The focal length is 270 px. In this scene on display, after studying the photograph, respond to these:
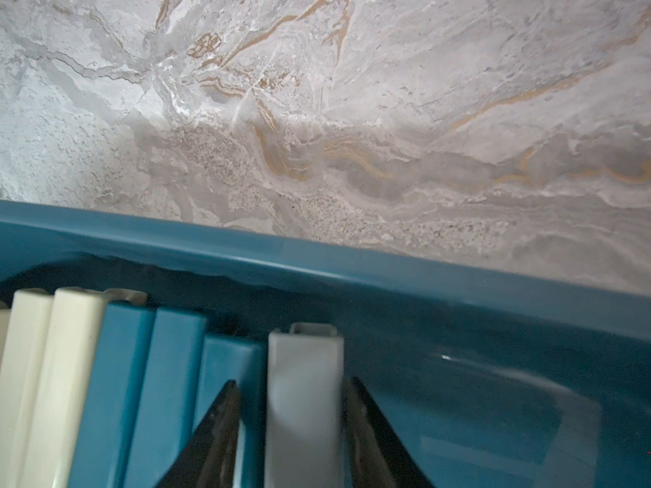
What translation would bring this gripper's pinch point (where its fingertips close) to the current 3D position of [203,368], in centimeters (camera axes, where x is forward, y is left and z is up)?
(0.7, 3.7, 0.4)

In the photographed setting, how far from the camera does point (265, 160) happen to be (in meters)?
0.147

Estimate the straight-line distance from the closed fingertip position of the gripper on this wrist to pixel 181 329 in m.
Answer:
0.053

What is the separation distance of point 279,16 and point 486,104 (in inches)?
4.89

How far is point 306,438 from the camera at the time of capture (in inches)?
3.37

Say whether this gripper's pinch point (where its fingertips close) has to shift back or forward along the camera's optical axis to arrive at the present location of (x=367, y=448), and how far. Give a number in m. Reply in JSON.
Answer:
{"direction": "back", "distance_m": 0.018}

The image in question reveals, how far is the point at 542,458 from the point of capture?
111mm

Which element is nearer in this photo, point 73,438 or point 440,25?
point 73,438

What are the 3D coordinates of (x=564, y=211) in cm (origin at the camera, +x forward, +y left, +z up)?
(12.3, -9.6, 1.2)

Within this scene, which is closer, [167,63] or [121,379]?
[121,379]

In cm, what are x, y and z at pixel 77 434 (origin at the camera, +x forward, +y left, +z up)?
(10.7, 10.7, -7.7)

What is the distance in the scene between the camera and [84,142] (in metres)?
0.174

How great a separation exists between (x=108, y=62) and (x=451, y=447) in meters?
0.293

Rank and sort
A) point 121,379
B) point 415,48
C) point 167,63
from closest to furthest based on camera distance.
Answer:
point 121,379 < point 415,48 < point 167,63

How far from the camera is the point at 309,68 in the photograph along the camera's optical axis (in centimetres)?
15.0

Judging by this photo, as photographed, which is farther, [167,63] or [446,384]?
[167,63]

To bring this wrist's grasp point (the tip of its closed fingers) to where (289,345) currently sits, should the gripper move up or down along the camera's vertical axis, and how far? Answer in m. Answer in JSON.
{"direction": "up", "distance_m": 0.018}

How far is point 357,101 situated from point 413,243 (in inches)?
2.88

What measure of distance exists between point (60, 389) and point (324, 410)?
0.121 m

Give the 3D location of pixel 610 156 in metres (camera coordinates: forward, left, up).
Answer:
(0.123, -0.113, 0.033)

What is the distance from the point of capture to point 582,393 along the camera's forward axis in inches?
4.35

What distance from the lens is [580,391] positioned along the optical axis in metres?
0.111

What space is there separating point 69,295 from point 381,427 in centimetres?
13.8

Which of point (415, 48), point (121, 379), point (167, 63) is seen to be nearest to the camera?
point (121, 379)

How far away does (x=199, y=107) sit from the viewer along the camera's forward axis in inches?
6.29

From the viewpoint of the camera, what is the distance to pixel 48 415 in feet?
0.358
